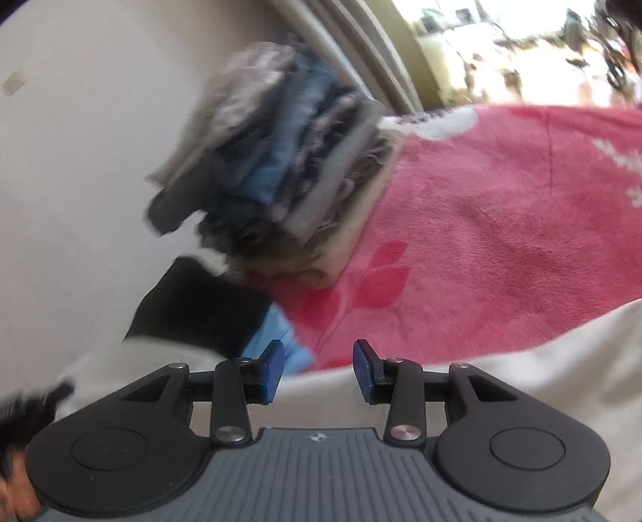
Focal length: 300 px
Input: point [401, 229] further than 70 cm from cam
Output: No
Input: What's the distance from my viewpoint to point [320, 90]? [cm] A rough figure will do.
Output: 29 cm
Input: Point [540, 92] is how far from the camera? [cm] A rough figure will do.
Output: 111 cm
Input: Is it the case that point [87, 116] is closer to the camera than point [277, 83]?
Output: No
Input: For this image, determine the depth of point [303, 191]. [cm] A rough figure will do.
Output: 28 cm
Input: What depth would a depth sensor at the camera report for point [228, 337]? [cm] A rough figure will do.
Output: 23 cm
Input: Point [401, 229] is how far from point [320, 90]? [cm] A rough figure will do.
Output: 18 cm
